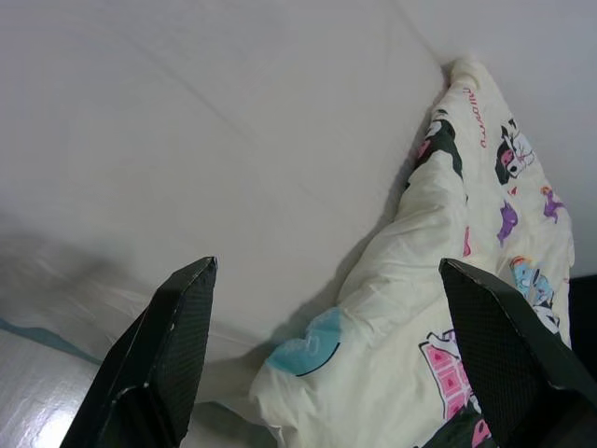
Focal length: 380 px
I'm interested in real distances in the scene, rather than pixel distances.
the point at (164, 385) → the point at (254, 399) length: 251 millimeters
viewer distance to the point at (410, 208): 475 millimeters
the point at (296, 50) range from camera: 484 millimeters
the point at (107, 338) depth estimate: 367 millimeters
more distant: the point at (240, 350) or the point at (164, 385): The point at (240, 350)
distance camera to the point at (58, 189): 261 millimeters
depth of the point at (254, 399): 292 millimeters
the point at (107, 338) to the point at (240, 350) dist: 145 millimeters
